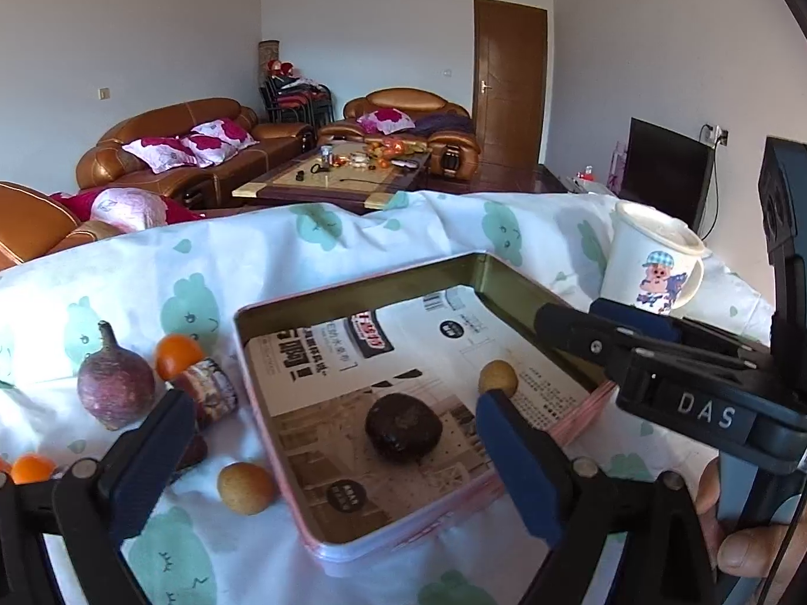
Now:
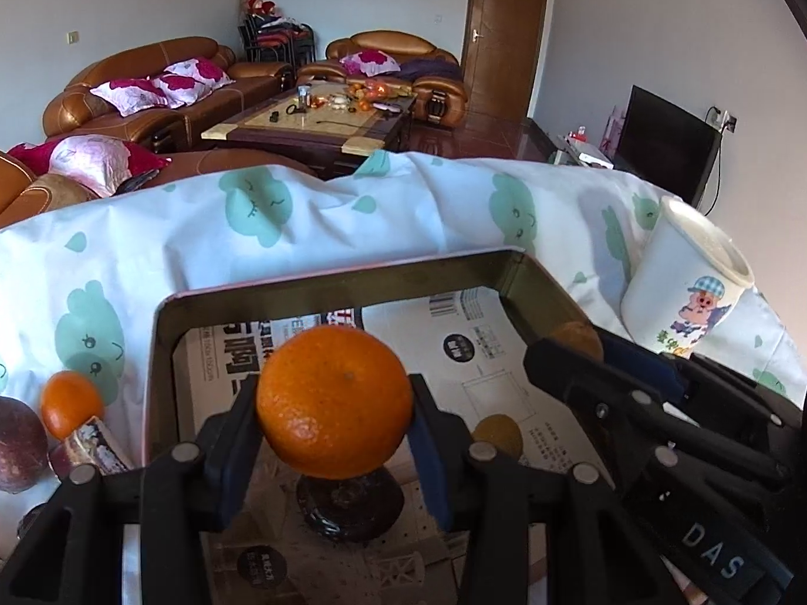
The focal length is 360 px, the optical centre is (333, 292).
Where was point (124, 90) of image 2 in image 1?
[155, 148]
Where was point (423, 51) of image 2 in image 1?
[435, 107]
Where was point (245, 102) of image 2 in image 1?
[270, 162]
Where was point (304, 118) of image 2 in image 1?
[328, 176]
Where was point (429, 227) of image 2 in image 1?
[438, 240]
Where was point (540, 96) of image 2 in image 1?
[550, 142]
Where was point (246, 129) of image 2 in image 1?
[274, 188]
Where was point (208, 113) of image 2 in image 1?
[235, 173]
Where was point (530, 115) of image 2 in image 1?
[542, 161]
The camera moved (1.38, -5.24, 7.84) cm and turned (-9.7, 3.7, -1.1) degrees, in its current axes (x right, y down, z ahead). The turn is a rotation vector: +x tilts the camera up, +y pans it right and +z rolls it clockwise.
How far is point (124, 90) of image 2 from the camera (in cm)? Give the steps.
In image 1: (155, 148)
Lens distortion: too large to triangulate
Depth by eye ~ 166.8 cm
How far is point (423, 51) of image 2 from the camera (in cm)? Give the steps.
In image 1: (435, 107)
Lens distortion: too large to triangulate
Depth by eye ~ 300.7 cm
